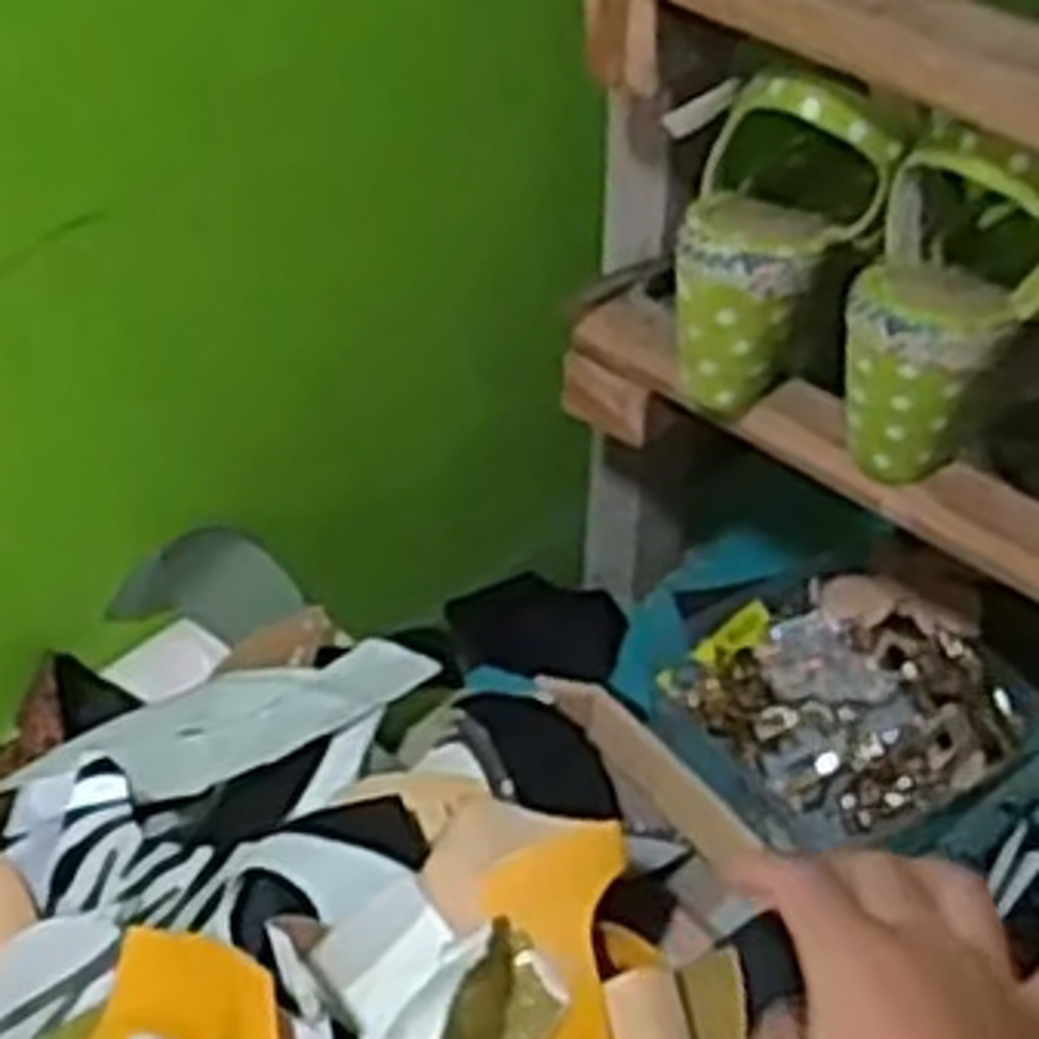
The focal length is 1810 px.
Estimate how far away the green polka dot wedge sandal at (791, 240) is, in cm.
77.1
